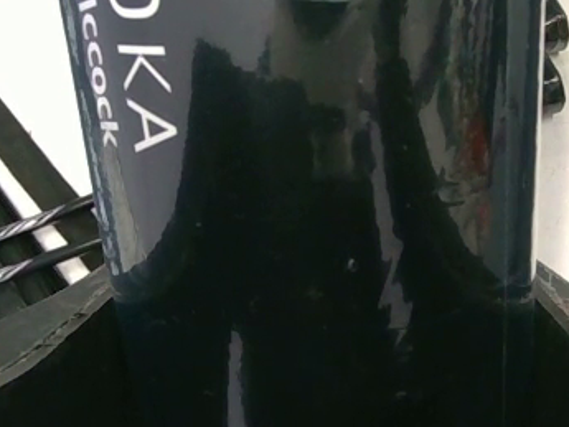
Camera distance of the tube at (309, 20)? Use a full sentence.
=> The distance from the camera to the tube at (309, 20) is 7.6 cm.
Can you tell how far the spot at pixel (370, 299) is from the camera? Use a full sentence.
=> Along the camera's viewing axis, the spot at pixel (370, 299) is 8.7 cm out.
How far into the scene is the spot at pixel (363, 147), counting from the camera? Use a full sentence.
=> The spot at pixel (363, 147) has a depth from the camera of 8.1 cm.
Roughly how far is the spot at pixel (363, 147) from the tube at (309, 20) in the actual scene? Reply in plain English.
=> Straight-line distance, the spot at pixel (363, 147) to the tube at (309, 20): 1.6 cm.
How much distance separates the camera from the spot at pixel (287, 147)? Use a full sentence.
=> Relative to the camera, the spot at pixel (287, 147) sits at a depth of 8.2 cm.
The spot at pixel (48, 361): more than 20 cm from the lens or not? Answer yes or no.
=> No
